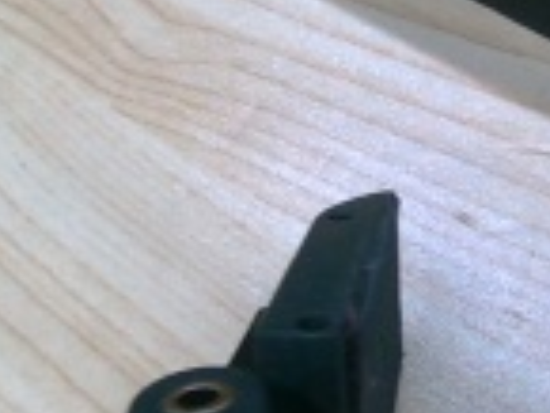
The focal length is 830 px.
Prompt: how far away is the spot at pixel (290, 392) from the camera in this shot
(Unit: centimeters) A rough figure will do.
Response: Somewhere near 7cm.

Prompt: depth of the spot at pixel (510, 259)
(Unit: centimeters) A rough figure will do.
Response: 11cm.

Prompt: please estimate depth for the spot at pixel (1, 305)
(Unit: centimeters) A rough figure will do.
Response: The spot at pixel (1, 305) sits about 12cm away.

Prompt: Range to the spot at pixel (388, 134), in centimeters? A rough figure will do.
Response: Estimated at 13cm.

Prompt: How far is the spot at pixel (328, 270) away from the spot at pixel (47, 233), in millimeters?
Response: Roughly 62mm.

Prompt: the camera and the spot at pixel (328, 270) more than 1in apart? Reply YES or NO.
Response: YES.

